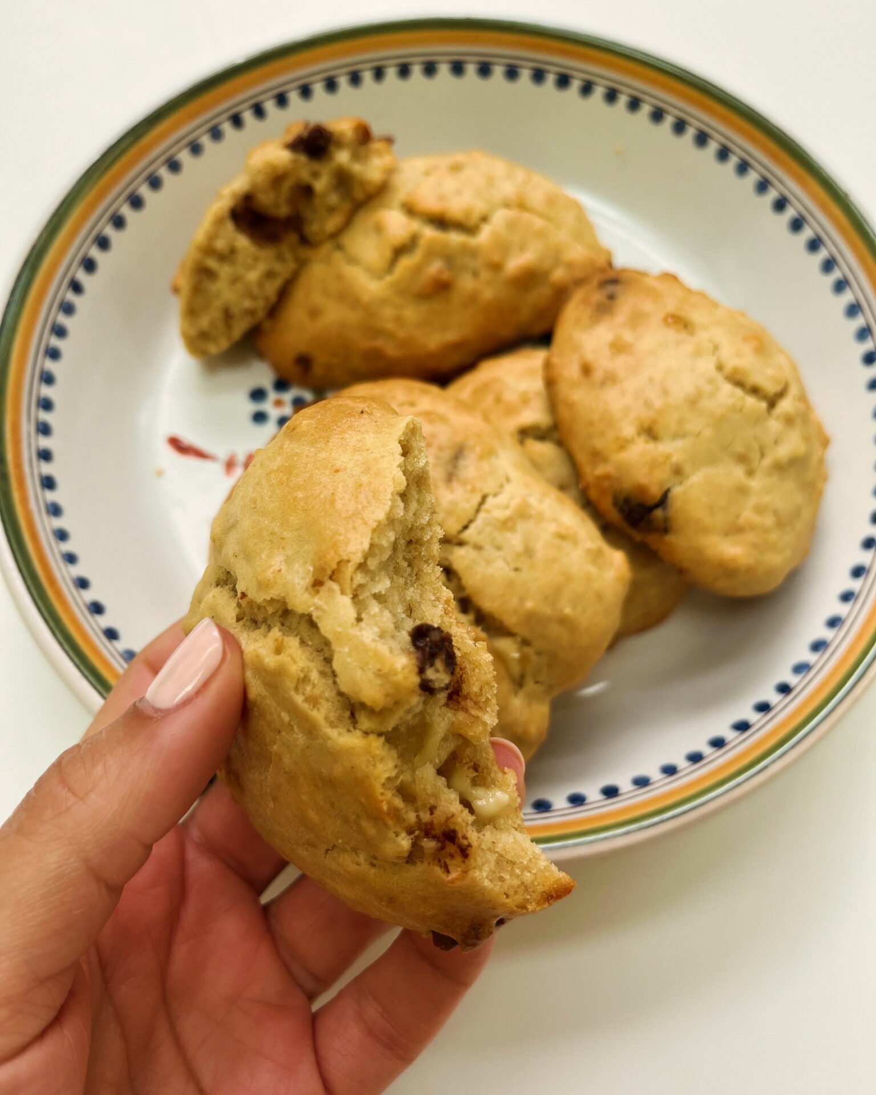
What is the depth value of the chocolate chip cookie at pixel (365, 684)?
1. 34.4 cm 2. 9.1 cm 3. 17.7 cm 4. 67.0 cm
3
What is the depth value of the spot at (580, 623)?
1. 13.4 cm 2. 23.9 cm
2
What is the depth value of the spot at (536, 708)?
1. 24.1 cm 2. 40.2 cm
1
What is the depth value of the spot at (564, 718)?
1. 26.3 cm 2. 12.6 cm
1
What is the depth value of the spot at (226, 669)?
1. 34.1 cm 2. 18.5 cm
2
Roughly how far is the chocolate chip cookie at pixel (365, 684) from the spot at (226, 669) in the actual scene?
2.1 cm
